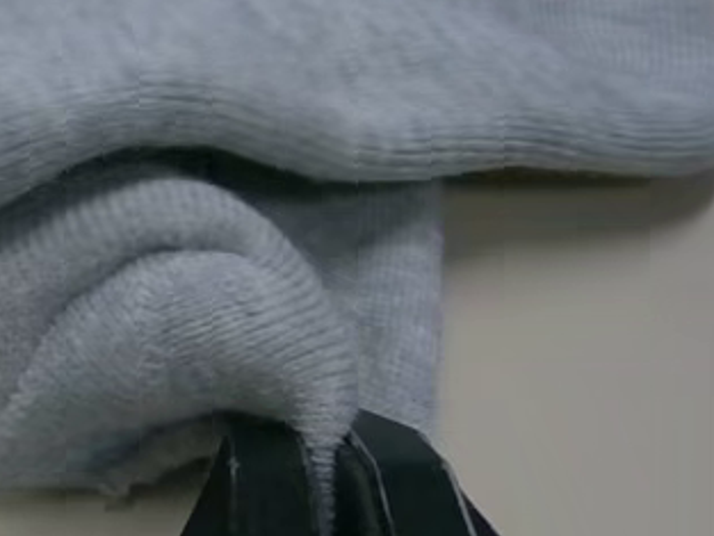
- Farther one, the spot at [163, 201] or the spot at [455, 69]?
[A] the spot at [163, 201]
[B] the spot at [455, 69]
- [B] the spot at [455, 69]
- distance the spot at [163, 201] and the spot at [315, 370]
[A] 0.098 m
[B] 0.023 m
[C] 0.011 m
[D] 0.047 m
- [B] 0.023 m
- Next, the distance between the spot at [642, 306] and the spot at [325, 133].
[A] 0.038 m
[B] 0.026 m
[C] 0.055 m
[D] 0.018 m
- [C] 0.055 m
- How far does the spot at [439, 530] sit from the spot at [455, 69]?
[A] 0.079 m
[B] 0.165 m
- [A] 0.079 m
